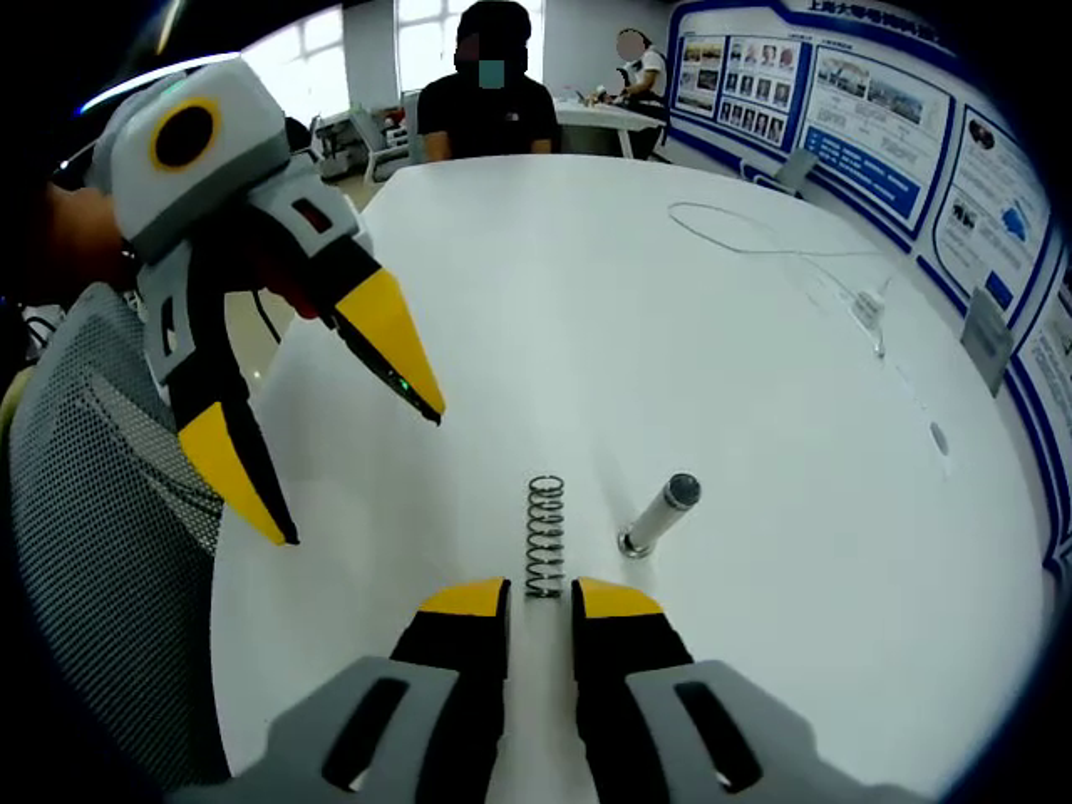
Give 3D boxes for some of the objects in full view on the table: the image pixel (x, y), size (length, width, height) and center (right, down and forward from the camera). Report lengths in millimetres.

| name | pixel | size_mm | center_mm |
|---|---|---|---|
| silver metal cylinder | [682, 491] | [11, 10, 59] | [42, 44, 117] |

